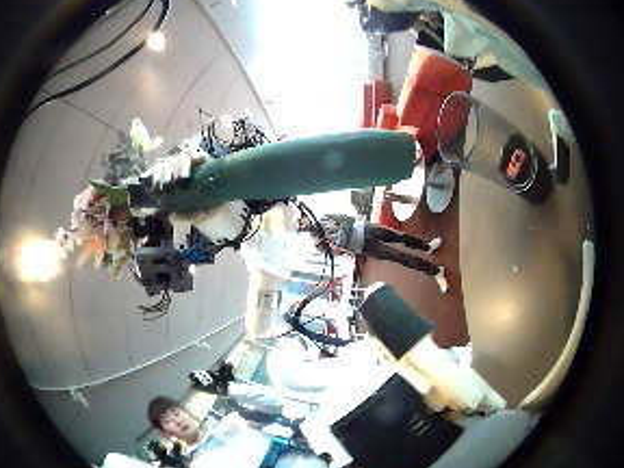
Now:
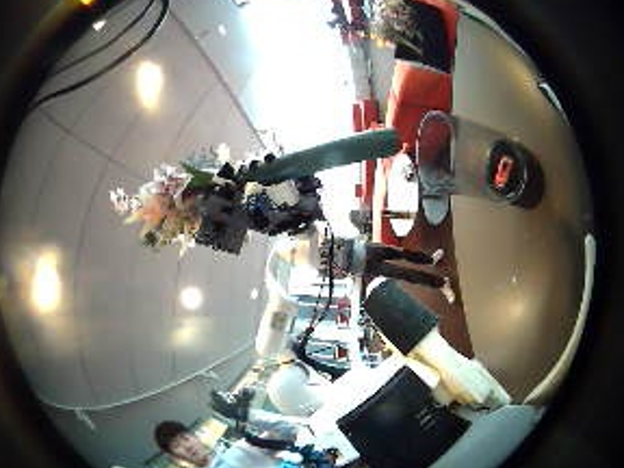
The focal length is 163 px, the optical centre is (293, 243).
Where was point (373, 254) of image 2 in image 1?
[372, 235]
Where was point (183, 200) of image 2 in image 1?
moved
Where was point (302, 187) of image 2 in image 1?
moved
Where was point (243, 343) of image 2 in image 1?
[236, 314]
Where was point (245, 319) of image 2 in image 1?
[240, 291]
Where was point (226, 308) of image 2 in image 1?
[221, 280]
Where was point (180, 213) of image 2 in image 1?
moved
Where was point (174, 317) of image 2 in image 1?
hidden
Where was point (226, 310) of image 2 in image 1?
[221, 282]
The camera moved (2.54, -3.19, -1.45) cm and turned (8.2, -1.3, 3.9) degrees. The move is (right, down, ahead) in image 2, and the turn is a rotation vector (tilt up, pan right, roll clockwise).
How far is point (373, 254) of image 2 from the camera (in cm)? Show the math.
In image 1: (372, 235)
Lens distortion: small
Corrected for the turn = (372, 235) rotated by (-8.2, 1.3, -3.9) degrees = (377, 253)
Parallax in x = 377 - 373 = 4 px, too small to triangulate
Depth: about 149.2 cm
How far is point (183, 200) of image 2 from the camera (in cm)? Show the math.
In image 1: it moved, so can't triangulate
Depth: about 26.8 cm
